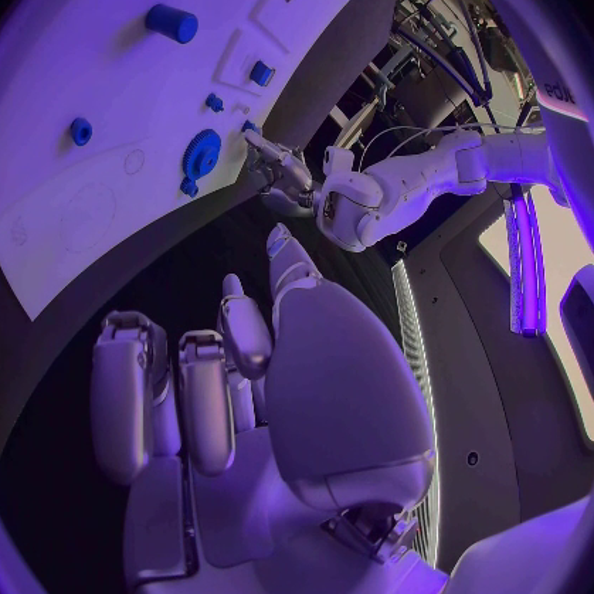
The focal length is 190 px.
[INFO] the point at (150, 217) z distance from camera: 8.3 in
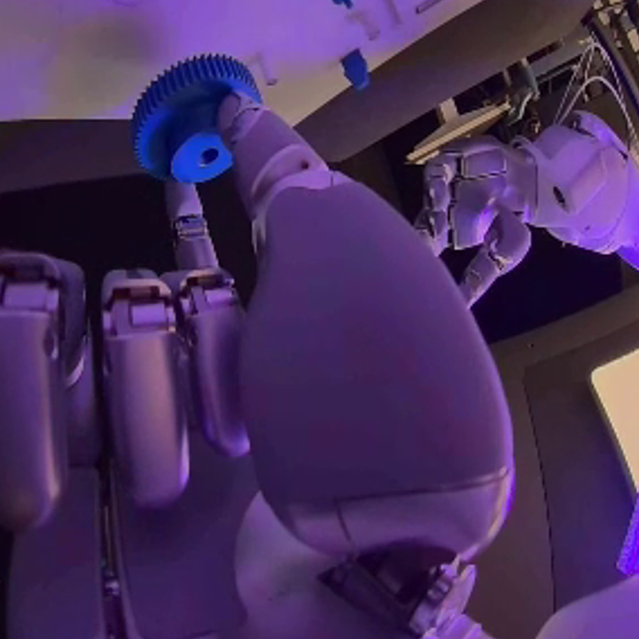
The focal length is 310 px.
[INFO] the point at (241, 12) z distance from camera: 4.7 in
